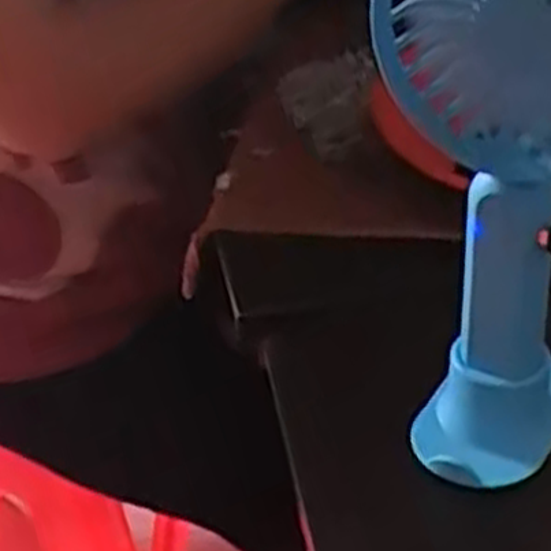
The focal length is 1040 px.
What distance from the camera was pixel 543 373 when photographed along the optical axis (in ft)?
1.353

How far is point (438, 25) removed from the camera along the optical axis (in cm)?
36.7

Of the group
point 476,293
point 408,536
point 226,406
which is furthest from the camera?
point 226,406

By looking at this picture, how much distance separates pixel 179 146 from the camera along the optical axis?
77.4 centimetres

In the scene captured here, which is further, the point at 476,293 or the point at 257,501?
the point at 257,501

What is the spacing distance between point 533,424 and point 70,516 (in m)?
0.650

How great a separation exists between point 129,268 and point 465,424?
0.427 metres

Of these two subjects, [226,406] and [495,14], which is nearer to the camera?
[495,14]

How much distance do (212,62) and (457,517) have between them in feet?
1.152

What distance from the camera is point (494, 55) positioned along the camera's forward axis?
351 millimetres

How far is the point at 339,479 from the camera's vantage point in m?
0.684

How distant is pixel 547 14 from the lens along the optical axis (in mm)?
327

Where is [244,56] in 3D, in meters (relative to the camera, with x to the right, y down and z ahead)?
(-0.022, -0.156, 0.737)

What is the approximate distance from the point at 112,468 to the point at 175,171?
0.859 feet

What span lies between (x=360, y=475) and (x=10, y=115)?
1.370 ft

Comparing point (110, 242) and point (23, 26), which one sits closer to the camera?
point (23, 26)

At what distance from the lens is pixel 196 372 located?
812mm

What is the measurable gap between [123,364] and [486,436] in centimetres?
44.6

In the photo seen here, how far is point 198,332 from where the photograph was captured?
78.4 cm

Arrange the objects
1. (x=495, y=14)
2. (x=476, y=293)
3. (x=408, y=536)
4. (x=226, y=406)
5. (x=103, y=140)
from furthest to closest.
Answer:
(x=226, y=406) → (x=103, y=140) → (x=408, y=536) → (x=476, y=293) → (x=495, y=14)

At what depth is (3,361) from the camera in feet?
2.672

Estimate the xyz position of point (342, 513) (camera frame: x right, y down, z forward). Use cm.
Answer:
(4.4, 15.7, 68.4)

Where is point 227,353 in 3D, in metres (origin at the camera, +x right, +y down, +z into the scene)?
(-0.036, 0.059, 0.785)
